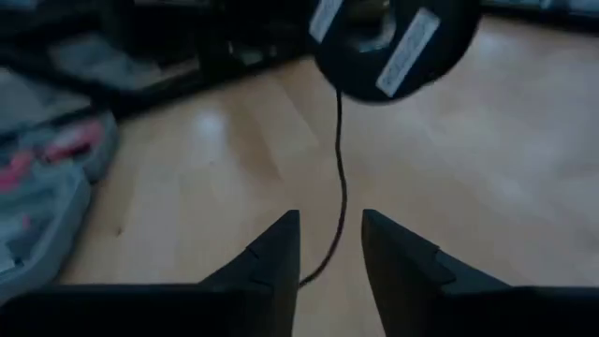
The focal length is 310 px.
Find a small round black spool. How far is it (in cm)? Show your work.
Location: (350, 65)
Endpoints: (313, 51), (465, 51)
Span in the image = 465 - 313 = 152 px
Real span: about 6.4 cm
Distance from the camera = focal length * real span / span in the image = 310 * 6.4 / 152 = 13.1 cm
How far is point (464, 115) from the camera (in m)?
0.249
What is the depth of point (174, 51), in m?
0.165
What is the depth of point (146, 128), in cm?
37.9
